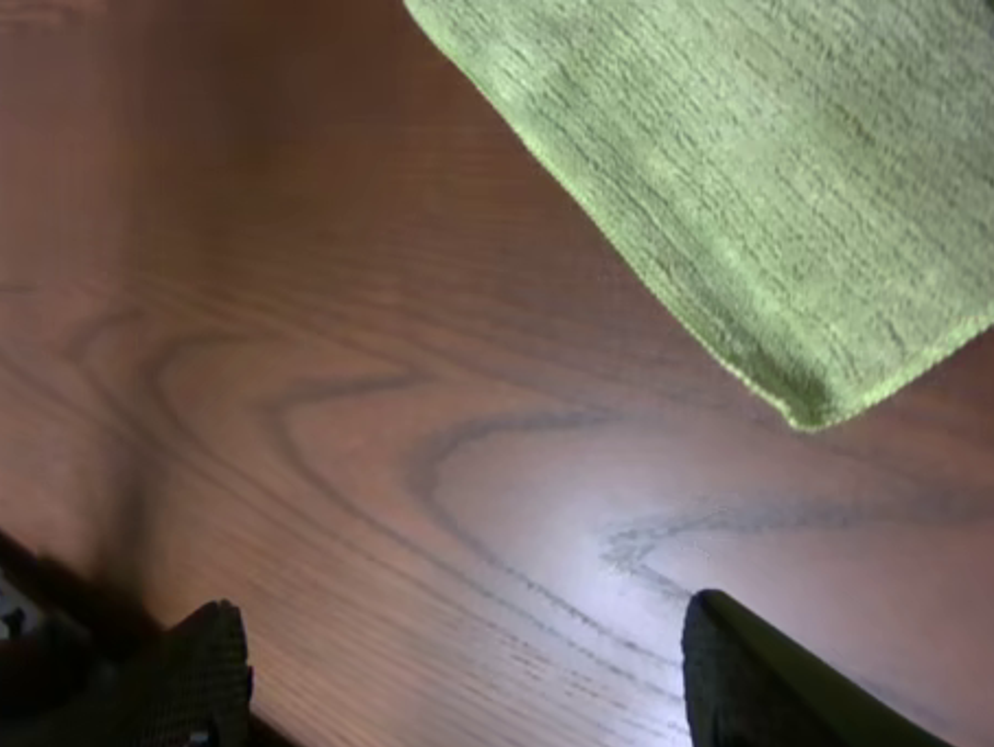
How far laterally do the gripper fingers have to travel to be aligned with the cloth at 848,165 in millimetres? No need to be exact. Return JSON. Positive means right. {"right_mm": 102}
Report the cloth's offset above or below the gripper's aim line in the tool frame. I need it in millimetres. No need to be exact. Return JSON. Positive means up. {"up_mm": 48}
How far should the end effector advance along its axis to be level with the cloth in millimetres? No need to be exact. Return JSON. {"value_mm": 120}
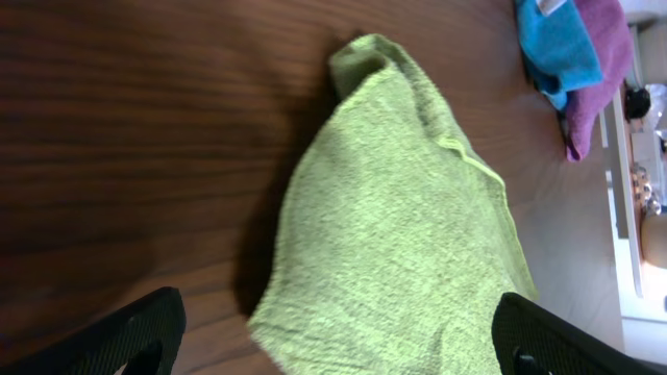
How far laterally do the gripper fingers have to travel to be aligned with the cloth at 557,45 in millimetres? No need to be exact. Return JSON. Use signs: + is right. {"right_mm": 243}
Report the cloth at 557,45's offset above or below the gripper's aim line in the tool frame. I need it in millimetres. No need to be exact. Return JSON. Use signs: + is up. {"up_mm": 51}
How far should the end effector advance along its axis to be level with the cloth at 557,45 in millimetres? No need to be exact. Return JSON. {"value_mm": 330}
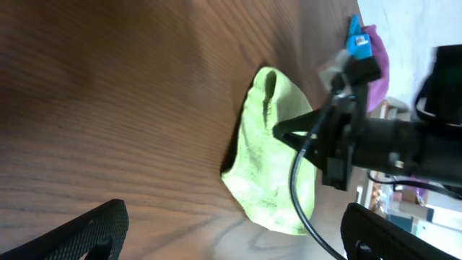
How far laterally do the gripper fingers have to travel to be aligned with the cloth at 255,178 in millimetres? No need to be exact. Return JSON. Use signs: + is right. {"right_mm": 31}
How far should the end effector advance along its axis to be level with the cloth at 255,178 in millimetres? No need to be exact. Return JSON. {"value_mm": 180}
